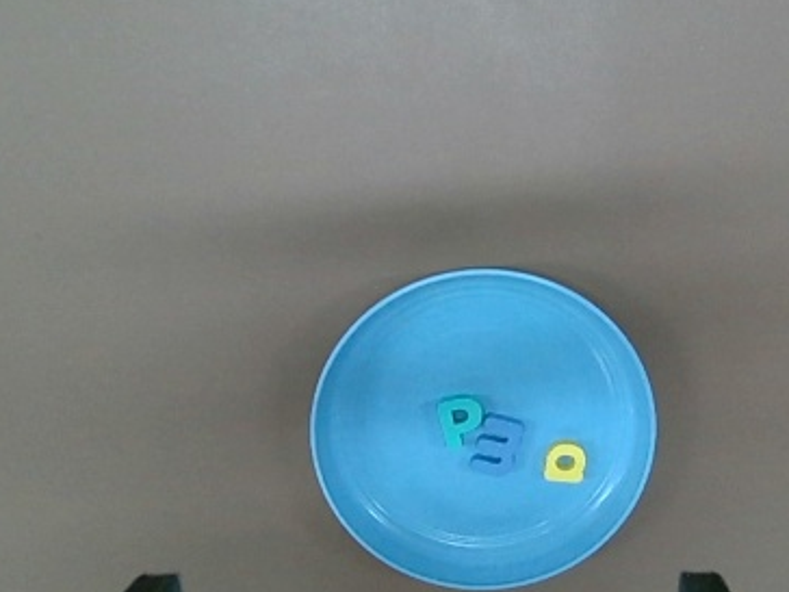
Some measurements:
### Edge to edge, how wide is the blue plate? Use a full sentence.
For the blue plate, the width is 19.7 centimeters.

